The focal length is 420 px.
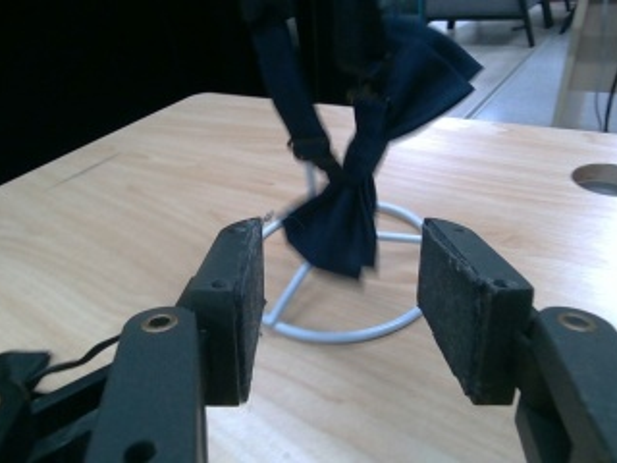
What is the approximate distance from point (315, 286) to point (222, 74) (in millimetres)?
1335

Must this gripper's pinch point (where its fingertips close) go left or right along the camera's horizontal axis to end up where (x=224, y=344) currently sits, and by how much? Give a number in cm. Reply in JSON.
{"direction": "left", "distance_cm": 2.4}

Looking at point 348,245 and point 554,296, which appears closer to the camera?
point 348,245

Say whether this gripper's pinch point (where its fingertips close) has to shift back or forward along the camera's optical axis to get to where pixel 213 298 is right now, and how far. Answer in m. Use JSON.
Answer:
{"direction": "back", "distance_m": 0.040}

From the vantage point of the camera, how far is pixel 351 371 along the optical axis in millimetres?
211

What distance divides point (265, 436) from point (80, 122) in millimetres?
1134

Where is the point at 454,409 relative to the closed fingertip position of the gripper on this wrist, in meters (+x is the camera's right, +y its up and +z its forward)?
(0.056, -0.074, 0.075)

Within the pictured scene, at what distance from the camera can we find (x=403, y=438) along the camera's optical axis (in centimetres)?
18.0

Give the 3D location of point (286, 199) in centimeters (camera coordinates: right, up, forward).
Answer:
(-1.9, 2.7, 35.1)

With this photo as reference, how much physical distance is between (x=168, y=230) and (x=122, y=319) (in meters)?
0.095

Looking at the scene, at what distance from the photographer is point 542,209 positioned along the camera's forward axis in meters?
0.292

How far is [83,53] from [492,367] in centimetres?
125.3

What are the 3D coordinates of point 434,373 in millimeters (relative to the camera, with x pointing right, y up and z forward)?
(61, -69, 203)

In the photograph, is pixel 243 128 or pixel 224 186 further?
pixel 243 128

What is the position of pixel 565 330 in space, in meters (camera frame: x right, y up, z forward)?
(0.041, -0.016, 0.066)

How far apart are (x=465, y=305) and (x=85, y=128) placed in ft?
4.050

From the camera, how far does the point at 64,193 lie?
0.428 meters

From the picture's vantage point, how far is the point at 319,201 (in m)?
0.173

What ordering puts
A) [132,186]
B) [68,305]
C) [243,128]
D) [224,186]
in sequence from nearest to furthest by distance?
[68,305] < [224,186] < [132,186] < [243,128]

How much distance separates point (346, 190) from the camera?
169 millimetres

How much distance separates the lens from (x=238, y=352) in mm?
76

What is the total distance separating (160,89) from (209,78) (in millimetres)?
196

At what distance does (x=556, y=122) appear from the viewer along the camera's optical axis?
1354 millimetres

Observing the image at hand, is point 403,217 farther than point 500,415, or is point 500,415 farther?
point 403,217

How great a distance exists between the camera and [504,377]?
0.076m

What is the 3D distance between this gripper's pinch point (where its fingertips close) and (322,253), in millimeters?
62

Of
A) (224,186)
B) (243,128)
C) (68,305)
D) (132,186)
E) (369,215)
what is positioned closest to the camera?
(369,215)
